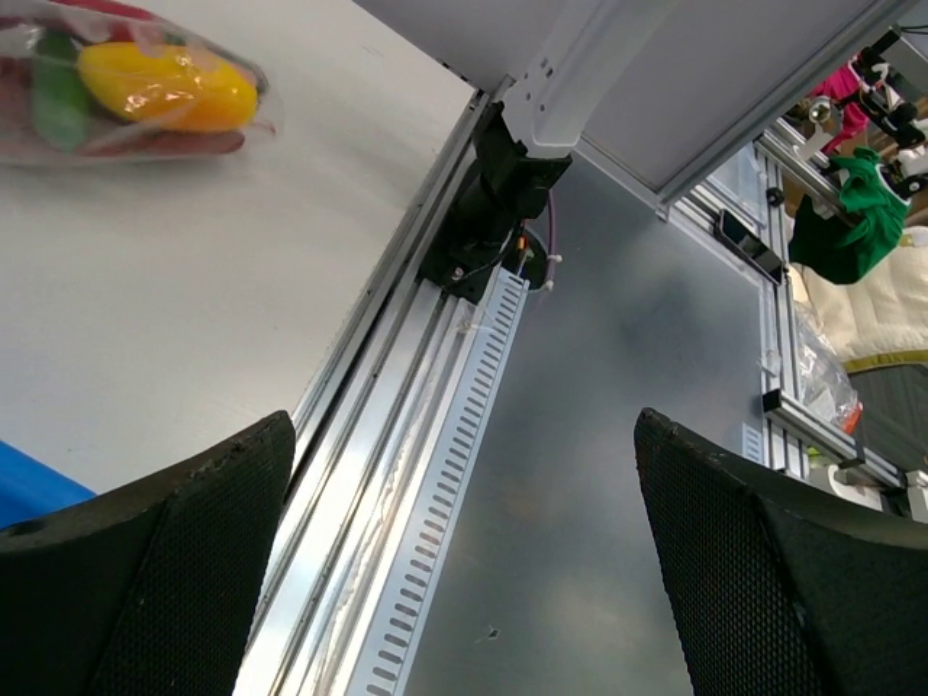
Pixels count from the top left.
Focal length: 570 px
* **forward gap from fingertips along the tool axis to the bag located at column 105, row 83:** 32.3 centimetres
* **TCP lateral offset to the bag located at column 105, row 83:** Left 25.7 centimetres
